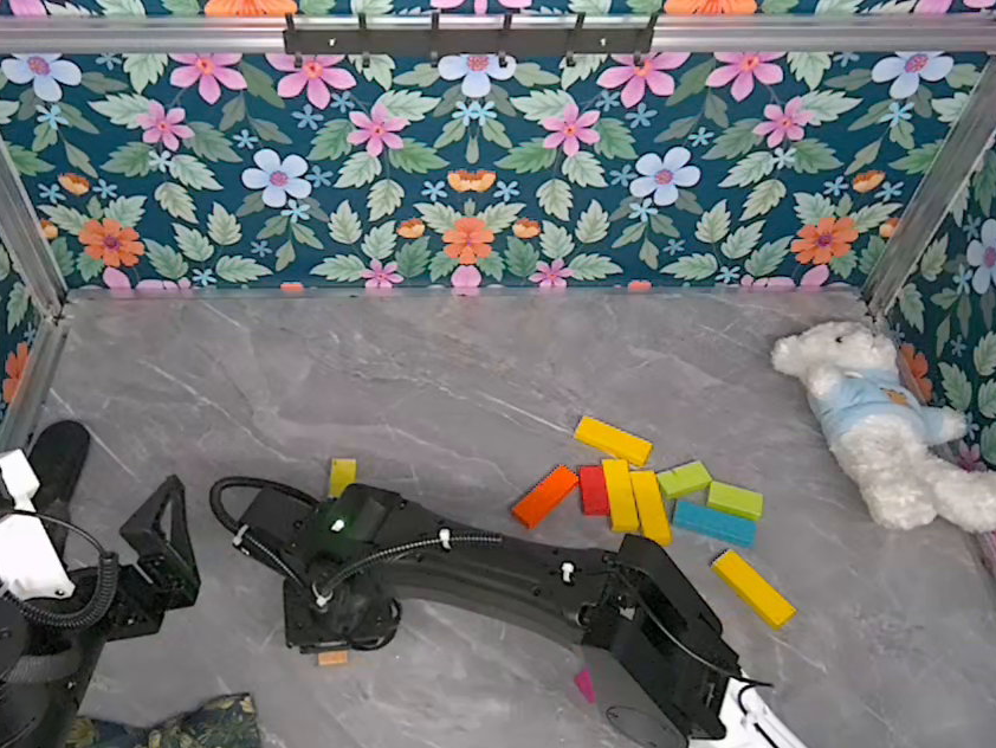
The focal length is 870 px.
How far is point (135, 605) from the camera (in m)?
0.52
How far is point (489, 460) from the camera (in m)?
1.06
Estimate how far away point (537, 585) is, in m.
0.59
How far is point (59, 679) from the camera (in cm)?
48.3
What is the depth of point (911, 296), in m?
1.21
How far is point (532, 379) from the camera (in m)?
1.13
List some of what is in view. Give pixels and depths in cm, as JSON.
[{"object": "white teddy bear plush", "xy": [873, 414], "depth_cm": 98.5}]
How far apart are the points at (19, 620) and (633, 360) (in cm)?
88.2
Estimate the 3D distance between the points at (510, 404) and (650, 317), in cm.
25.8
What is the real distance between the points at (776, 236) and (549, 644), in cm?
81.8
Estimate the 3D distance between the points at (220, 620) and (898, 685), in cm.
70.4
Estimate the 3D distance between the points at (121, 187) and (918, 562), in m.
1.06
